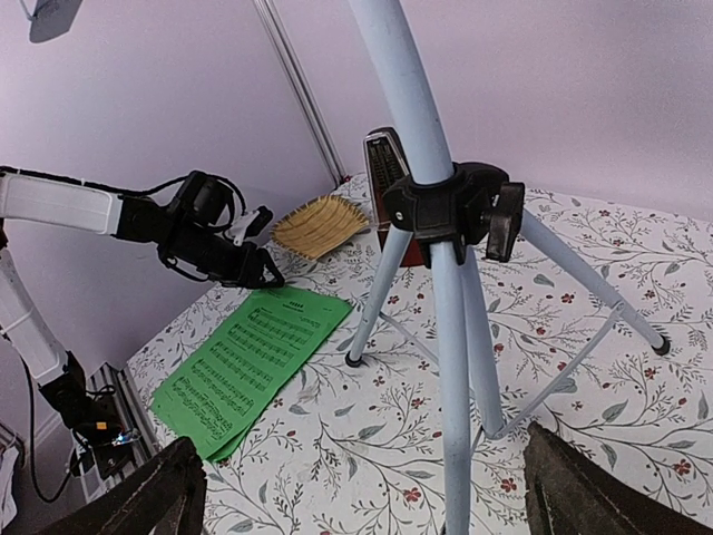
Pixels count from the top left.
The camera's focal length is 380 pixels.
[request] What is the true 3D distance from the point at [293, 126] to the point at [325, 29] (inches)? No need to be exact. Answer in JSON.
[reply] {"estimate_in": 10}
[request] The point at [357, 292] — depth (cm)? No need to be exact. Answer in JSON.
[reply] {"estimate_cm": 57}
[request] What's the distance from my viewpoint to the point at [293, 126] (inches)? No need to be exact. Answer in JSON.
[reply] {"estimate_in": 35}
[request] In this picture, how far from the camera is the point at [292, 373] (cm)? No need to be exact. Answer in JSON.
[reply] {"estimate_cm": 48}
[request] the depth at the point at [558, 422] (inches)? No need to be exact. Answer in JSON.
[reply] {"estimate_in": 12}
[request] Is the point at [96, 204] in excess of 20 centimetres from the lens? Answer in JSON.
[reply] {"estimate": true}
